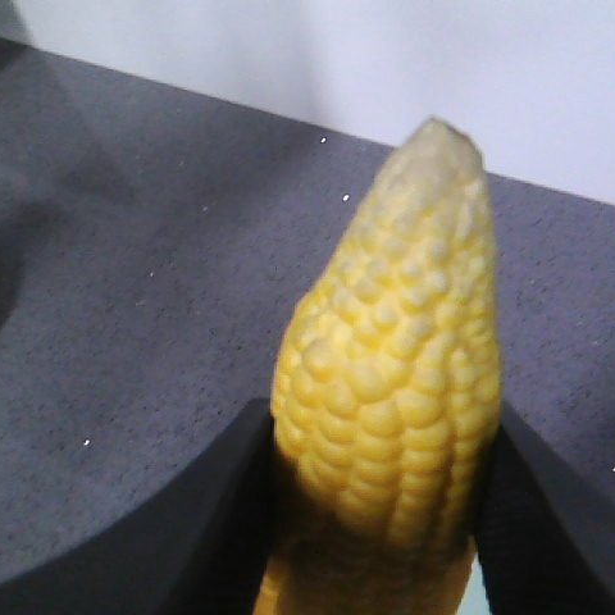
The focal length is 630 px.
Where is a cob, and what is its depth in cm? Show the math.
Pixel: (386, 396)
Edges: (277, 361), (500, 379)
Size in the image = sqrt((500 - 277)^2 + (379 - 361)^2) = 224 px
Physical size ≈ 3.6 cm
Distance from the camera = focal length * physical size / size in the image = 630 * 3.6 / 224 = 10.1 cm
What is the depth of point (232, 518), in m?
0.082
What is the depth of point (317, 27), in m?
0.587
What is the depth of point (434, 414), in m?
0.095
